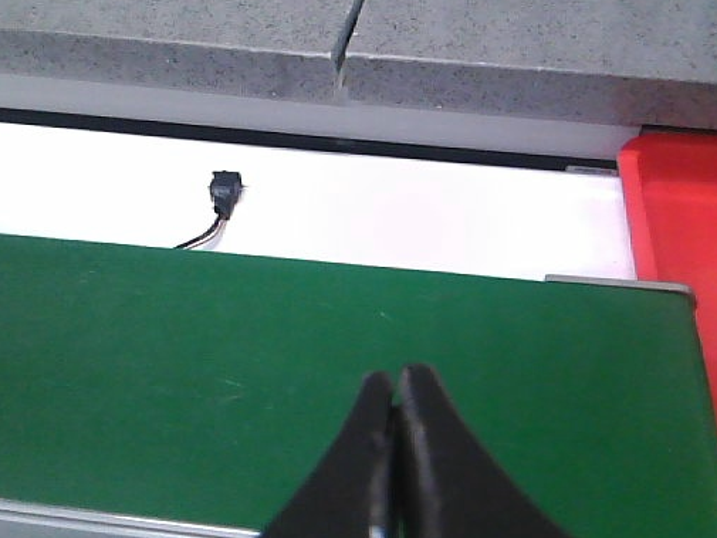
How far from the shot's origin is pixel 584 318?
0.357m

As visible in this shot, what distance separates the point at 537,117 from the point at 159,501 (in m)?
0.352

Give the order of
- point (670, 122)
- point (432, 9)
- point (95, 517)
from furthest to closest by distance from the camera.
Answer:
point (432, 9)
point (670, 122)
point (95, 517)

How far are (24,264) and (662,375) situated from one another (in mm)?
339

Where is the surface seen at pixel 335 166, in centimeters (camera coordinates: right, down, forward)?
(-1.8, -8.1, 55.1)

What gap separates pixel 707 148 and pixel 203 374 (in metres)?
0.385

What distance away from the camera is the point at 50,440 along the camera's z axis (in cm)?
32.7

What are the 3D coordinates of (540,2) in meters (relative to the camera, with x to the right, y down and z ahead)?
(0.139, -0.205, 0.524)

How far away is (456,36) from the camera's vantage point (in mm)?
495

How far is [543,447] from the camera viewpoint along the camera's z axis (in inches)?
12.34

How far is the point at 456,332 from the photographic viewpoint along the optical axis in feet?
1.163

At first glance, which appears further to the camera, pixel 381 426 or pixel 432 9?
pixel 432 9

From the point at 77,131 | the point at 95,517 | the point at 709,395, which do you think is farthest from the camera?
the point at 77,131

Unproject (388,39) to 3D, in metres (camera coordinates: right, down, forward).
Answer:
(0.021, -0.165, 0.495)

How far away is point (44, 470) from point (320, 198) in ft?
0.896

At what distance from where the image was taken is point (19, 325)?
0.370 meters

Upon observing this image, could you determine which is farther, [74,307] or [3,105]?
[3,105]

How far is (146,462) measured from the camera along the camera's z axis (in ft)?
1.044

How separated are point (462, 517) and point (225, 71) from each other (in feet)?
1.565

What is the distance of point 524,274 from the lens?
470 mm

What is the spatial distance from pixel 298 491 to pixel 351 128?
492mm

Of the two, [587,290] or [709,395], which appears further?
[587,290]

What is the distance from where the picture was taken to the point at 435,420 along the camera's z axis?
0.313ft
